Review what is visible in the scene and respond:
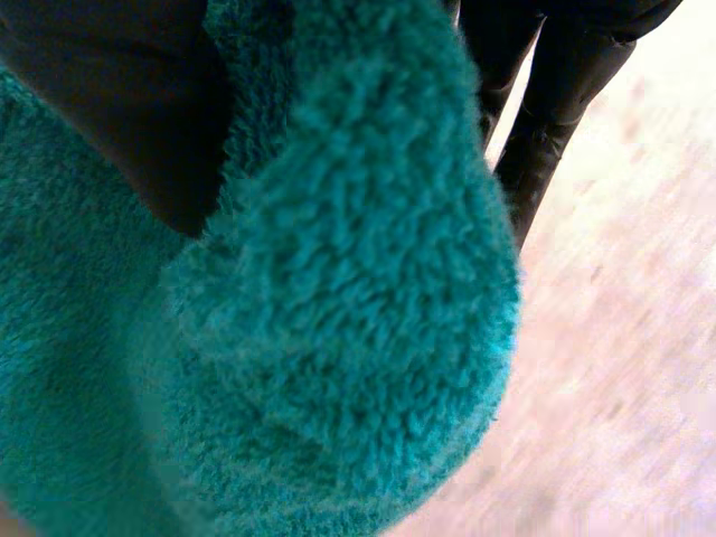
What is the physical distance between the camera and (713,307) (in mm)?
432

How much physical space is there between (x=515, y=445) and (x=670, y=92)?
16.53 inches

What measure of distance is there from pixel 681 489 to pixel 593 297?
0.614 feet

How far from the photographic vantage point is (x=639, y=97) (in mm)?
487

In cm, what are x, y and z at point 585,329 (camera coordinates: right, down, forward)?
(23.1, 6.4, 43.8)

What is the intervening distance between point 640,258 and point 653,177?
0.093 metres

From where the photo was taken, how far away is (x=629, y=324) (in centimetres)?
43.5

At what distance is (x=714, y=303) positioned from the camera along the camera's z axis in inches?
17.02

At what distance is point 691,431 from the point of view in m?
0.409

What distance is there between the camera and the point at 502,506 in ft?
1.339

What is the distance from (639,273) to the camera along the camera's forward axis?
445 millimetres

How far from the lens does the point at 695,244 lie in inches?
17.57

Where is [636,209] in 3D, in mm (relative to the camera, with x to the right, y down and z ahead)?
(296, -58, 460)

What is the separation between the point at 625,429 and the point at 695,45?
0.429 metres

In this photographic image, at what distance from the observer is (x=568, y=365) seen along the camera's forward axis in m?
0.431

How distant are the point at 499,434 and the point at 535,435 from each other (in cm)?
3.4

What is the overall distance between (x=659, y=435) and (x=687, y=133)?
1.043 feet

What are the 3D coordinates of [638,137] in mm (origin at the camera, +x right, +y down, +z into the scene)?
(311, -140, 477)
